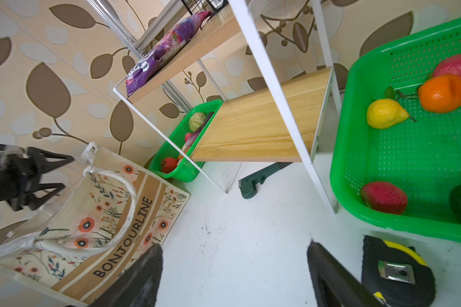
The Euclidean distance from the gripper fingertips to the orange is 423 mm.
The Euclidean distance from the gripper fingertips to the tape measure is 247 mm.
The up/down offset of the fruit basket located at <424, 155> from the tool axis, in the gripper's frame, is 50 mm down.
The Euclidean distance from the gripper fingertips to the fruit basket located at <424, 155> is 379 mm.
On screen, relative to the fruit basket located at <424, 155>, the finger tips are lower.
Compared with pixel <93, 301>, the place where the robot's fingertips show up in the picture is higher.
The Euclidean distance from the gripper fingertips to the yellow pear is 391 mm.
